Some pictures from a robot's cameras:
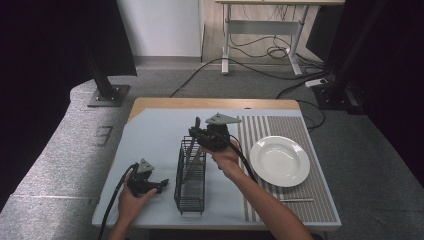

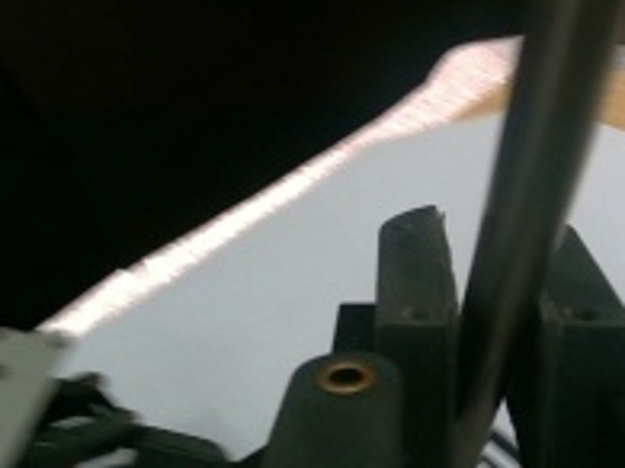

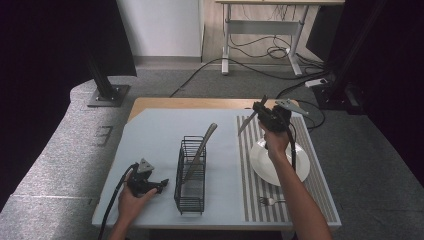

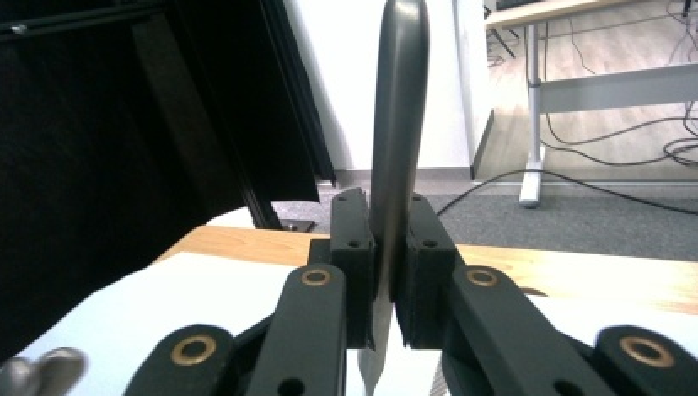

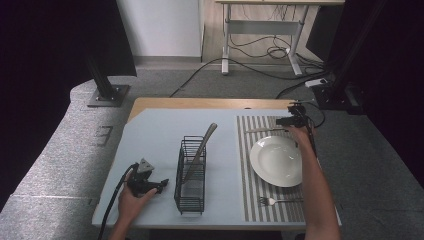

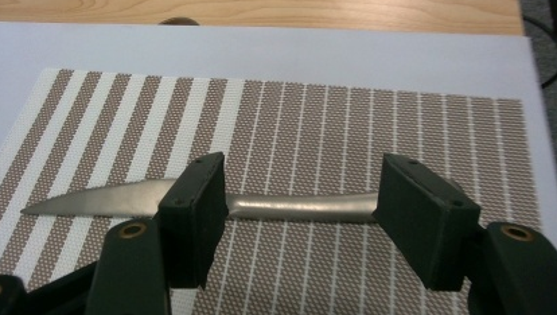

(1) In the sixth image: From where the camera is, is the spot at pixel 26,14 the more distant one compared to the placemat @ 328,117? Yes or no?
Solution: yes
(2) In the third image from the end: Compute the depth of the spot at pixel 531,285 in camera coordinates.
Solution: 36.9 centimetres
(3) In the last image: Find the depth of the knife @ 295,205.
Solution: 14.7 centimetres
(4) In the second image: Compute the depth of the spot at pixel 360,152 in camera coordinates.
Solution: 50.2 centimetres
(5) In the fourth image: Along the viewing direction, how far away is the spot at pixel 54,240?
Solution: 106.6 centimetres
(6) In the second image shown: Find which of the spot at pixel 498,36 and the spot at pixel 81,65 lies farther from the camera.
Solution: the spot at pixel 498,36
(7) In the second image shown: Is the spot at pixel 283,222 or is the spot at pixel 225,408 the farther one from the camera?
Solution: the spot at pixel 283,222
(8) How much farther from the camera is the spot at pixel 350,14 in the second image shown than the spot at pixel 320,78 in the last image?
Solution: 113.5 centimetres
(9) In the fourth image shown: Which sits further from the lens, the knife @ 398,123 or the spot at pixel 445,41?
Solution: the spot at pixel 445,41
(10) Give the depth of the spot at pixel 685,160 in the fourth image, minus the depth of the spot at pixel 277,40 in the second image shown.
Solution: 22.8 centimetres
